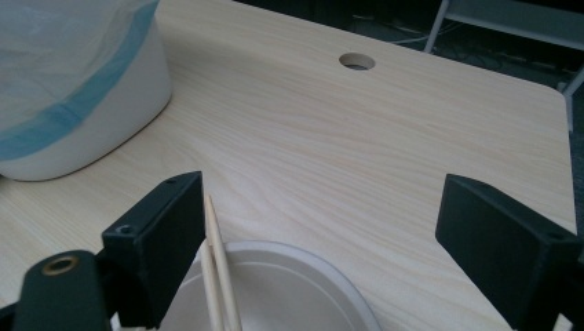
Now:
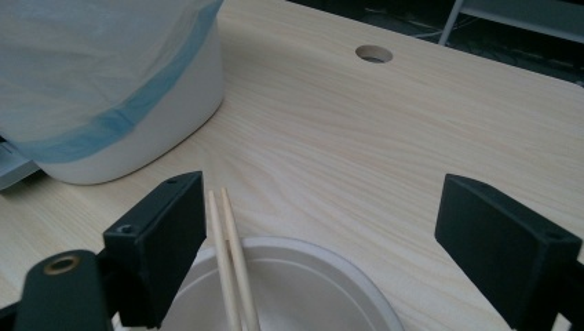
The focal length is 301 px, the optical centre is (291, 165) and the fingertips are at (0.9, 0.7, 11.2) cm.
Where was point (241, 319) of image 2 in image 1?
[224, 320]
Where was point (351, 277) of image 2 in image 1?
[332, 279]
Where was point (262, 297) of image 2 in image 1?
[244, 299]
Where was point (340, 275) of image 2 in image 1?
[321, 276]
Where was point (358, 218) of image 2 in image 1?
[341, 221]
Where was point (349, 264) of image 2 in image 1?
[330, 266]
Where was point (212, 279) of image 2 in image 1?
[197, 283]
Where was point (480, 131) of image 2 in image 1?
[458, 134]
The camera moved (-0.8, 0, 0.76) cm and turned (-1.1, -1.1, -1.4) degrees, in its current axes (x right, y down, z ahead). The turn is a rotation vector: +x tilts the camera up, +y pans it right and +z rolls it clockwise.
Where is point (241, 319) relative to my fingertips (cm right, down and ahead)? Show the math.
In image 1: (224, 320)
Lens distortion: small
Without the rotation = (224, 320) rotated by (1.1, 1.1, 1.4) degrees = (227, 311)
Disparity in x = 227 - 241 = -14 px
Pixels from centre = 227 - 291 = -64 px
Depth = (focal length * move right - pixels from centre * move ahead) / disparity = (301 * (-0.8) - (-64) * 0.76) / (-14) = (-240.8 - (-48.64)) / (-14) = -192.16 / (-14) = 13.7 cm
Right of the camera = (x - centre x) * depth / focal length = (241 - 291) * 13.7 / 301 = -2.3 cm
Down from the camera = (y - centre y) * depth / focal length = (319 - 165) * 13.7 / 301 = 7.0 cm
From the fingertips = (right, down, depth) - fingertips = (-2.3, 7.0, 13.7) - (0.9, 0.7, 11.2) = (-3.2, 6.3, 2.5) cm
Between the fingers? no
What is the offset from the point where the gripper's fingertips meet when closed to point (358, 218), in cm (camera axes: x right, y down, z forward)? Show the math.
In image 1: (341, 221)
Lens distortion: small
Without the rotation = (341, 221) rotated by (1.1, 1.1, 1.4) degrees = (345, 216)
Disparity in x = 345 - 358 = -13 px
Pixels from centre = 345 - 291 = 54 px
Depth = (focal length * move right - pixels from centre * move ahead) / disparity = (301 * (-0.8) - 54 * 0.76) / (-13) = (-240.8 - 41.04) / (-13) = -281.84 / (-13) = 21.7 cm
Right of the camera = (x - centre x) * depth / focal length = (358 - 291) * 21.7 / 301 = 4.8 cm
Down from the camera = (y - centre y) * depth / focal length = (218 - 165) * 21.7 / 301 = 3.8 cm
From the fingertips = (right, down, depth) - fingertips = (4.8, 3.8, 21.7) - (0.9, 0.7, 11.2) = (3.9, 3.1, 10.5) cm
Between the fingers? no
